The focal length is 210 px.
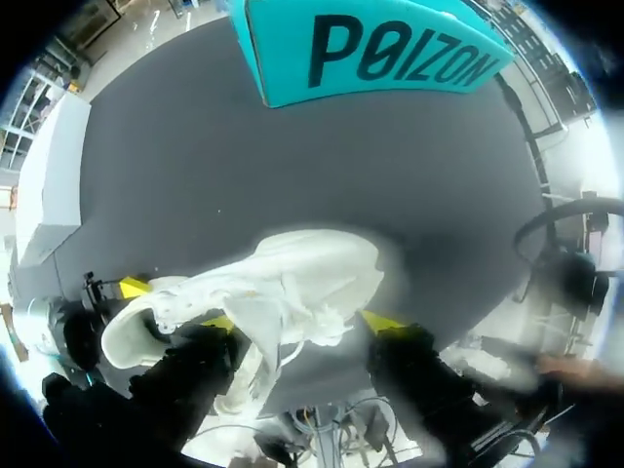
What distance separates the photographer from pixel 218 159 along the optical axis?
213 millimetres

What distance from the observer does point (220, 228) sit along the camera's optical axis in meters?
0.216

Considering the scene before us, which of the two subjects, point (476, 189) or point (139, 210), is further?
point (476, 189)

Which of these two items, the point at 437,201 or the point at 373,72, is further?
the point at 437,201

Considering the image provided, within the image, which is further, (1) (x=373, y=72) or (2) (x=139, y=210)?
(2) (x=139, y=210)

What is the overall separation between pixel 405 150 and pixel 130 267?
40.5 centimetres

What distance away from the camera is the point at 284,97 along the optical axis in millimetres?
199

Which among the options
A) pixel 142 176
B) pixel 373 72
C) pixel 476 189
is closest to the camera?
pixel 373 72

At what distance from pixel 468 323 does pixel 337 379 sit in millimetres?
233

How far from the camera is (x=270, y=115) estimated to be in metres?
0.214

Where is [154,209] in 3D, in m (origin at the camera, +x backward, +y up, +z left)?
(-0.210, 0.035, 0.193)

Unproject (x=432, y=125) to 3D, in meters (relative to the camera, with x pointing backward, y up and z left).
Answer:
(-0.226, 0.162, -0.185)

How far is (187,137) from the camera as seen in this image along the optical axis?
209mm

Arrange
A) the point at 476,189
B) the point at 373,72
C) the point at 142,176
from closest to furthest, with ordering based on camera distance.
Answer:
the point at 373,72
the point at 142,176
the point at 476,189

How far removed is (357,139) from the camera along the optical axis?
0.724 ft

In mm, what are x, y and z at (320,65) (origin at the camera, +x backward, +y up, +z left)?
(-155, 173, -15)

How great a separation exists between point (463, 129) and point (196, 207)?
0.413 metres

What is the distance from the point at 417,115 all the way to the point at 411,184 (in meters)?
0.112

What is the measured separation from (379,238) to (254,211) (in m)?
0.143

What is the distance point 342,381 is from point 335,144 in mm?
306

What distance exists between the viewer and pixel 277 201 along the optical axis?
0.218 metres

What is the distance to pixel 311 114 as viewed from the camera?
0.217 m

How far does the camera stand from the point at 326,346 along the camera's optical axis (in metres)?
0.225
